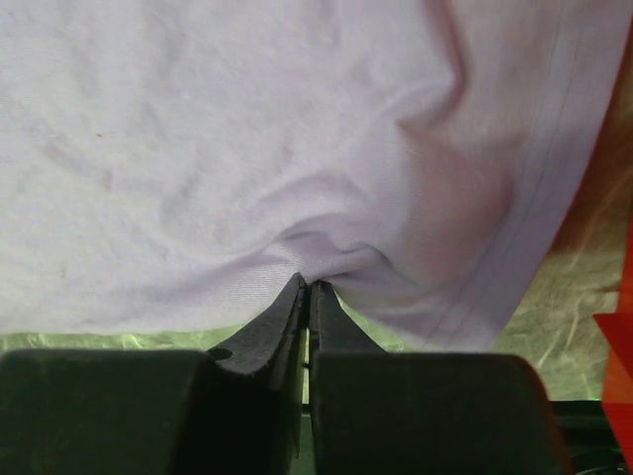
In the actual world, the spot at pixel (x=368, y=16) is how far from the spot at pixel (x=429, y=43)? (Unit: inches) 0.9
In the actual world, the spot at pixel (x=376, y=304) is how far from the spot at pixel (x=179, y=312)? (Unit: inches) 4.3
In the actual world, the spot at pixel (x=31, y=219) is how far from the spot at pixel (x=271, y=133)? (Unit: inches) 5.8
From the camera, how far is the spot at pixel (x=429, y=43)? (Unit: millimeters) 127
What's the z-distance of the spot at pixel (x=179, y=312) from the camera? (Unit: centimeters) 21.4
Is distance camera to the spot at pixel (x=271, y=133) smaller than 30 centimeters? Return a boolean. true
